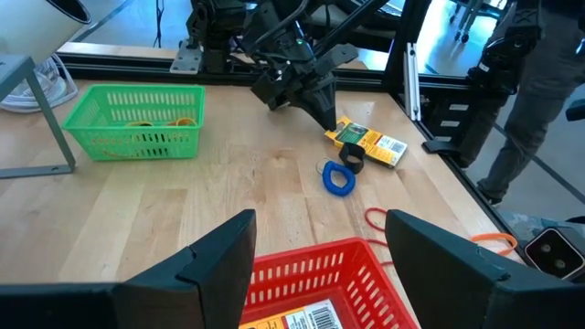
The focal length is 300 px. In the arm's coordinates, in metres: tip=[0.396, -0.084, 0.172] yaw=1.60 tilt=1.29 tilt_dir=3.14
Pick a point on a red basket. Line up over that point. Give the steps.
Red basket: pixel (332, 270)
Spot straight below the gripper: below the image
Gap right in the image: about 0.038 m
Gap up in the image: about 0.077 m
Image right, in the arm's axes = (cos(yaw), sin(yaw)) = (cos(1.60), sin(1.60)) = (-0.029, 1.000)
Image up, in the arm's axes = (-sin(yaw), cos(yaw)) = (-1.000, -0.029)
Move = gap right * image right + gap up * image up = 0.038 * (-0.029, 1.000) + 0.077 * (-1.000, -0.029) = (-0.078, 0.036) m
New position = tip + move = (0.396, -0.084) + (-0.078, 0.036) = (0.318, -0.048) m
Length of the move = sqrt((-0.078)^2 + 0.036^2) = 0.086 m
Lined up before the move (within 0.02 m)? 0.086 >= 0.02, so no
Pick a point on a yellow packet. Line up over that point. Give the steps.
Yellow packet: pixel (385, 149)
Spot straight below the gripper: below the image
Gap right in the image: about 0.142 m
Gap up in the image: about 0.298 m
Image right, in the arm's axes = (cos(yaw), sin(yaw)) = (cos(1.60), sin(1.60)) = (-0.029, 1.000)
Image up, in the arm's axes = (-sin(yaw), cos(yaw)) = (-1.000, -0.029)
Move = gap right * image right + gap up * image up = 0.142 * (-0.029, 1.000) + 0.298 * (-1.000, -0.029) = (-0.302, 0.133) m
New position = tip + move = (0.396, -0.084) + (-0.302, 0.133) = (0.094, 0.049) m
Length of the move = sqrt((-0.302)^2 + 0.133^2) = 0.330 m
Lined up before the move (within 0.02 m)? 0.330 >= 0.02, so no
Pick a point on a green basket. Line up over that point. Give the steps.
Green basket: pixel (114, 105)
Spot straight below the gripper: below the image
Gap right in the image: about -0.258 m
Gap up in the image: about 0.315 m
Image right, in the arm's axes = (cos(yaw), sin(yaw)) = (cos(1.60), sin(1.60)) = (-0.029, 1.000)
Image up, in the arm's axes = (-sin(yaw), cos(yaw)) = (-1.000, -0.029)
Move = gap right * image right + gap up * image up = -0.258 * (-0.029, 1.000) + 0.315 * (-1.000, -0.029) = (-0.308, -0.267) m
New position = tip + move = (0.396, -0.084) + (-0.308, -0.267) = (0.088, -0.351) m
Length of the move = sqrt((-0.308)^2 + (-0.267)^2) = 0.408 m
Lined up before the move (within 0.02 m)? 0.408 >= 0.02, so no
